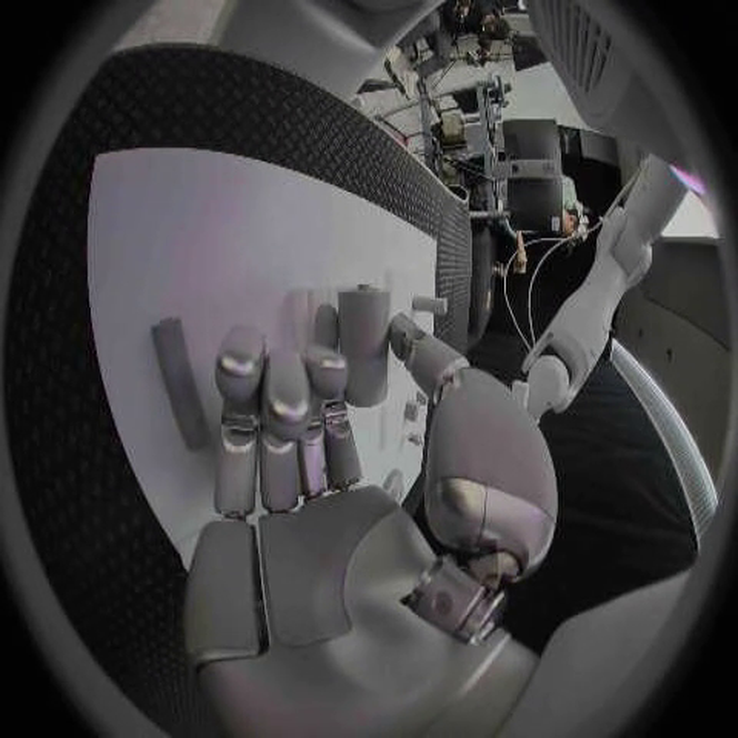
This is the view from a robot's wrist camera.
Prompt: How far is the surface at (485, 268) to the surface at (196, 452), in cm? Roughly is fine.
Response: Around 136cm.

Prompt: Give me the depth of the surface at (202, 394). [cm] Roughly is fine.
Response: It's about 9cm away.

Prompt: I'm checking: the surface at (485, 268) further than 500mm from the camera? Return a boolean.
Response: True

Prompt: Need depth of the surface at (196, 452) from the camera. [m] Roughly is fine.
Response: About 0.09m.

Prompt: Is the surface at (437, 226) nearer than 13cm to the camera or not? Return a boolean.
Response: False

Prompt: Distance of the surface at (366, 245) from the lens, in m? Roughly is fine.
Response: Approximately 0.18m.

